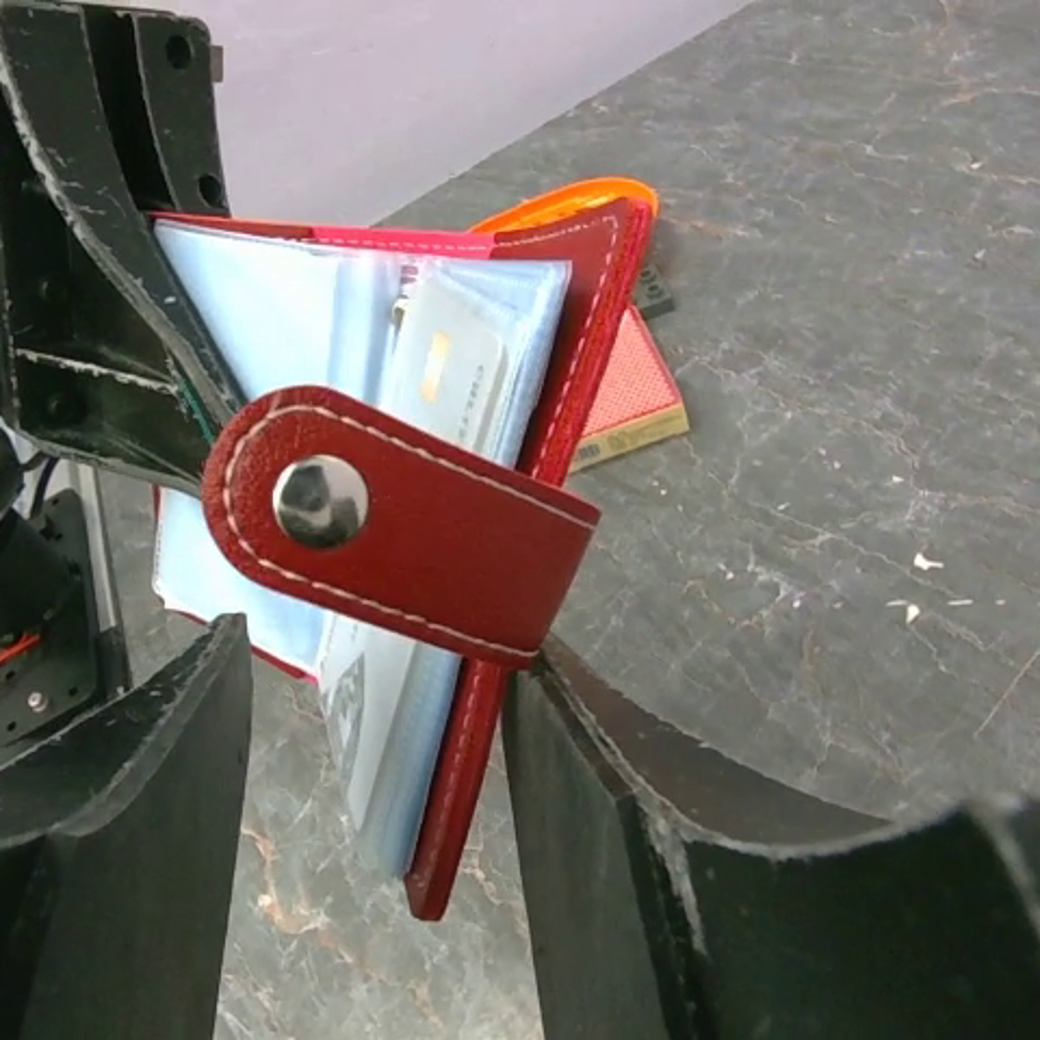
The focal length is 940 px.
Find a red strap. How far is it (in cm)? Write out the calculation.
Position in the image: (456, 564)
Edges: (349, 613), (428, 434)
Size in the image = sqrt((428 - 349)**2 + (613 - 434)**2) = 196 px
Physical size ~ 2.2 cm
Depth = focal length * physical size / size in the image = 940 * 2.2 / 196 = 10.6 cm
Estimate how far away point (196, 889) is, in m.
0.102
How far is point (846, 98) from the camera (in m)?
0.604
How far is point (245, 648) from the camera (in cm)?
13.4
